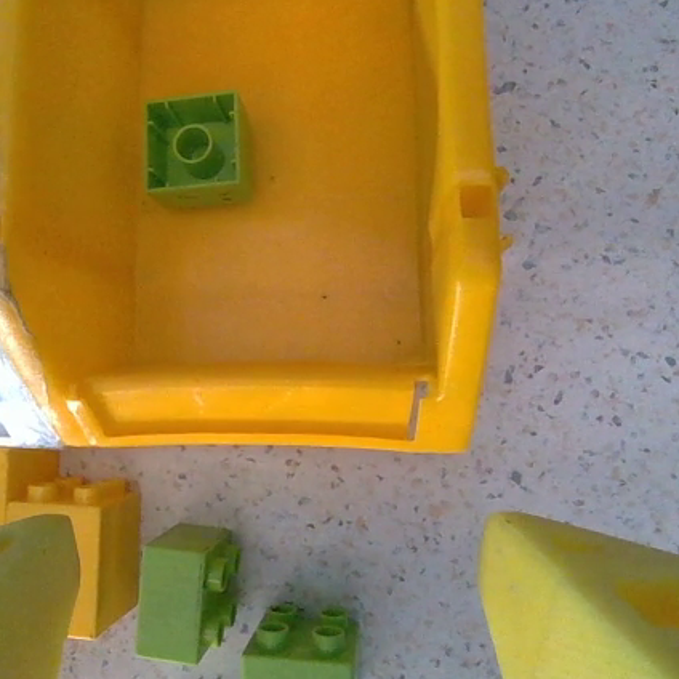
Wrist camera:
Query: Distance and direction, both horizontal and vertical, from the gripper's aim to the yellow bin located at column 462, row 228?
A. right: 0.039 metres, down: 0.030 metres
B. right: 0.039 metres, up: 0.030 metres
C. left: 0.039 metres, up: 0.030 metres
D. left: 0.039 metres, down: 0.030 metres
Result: B.
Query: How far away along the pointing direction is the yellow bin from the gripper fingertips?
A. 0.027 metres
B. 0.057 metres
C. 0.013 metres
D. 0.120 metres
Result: B.
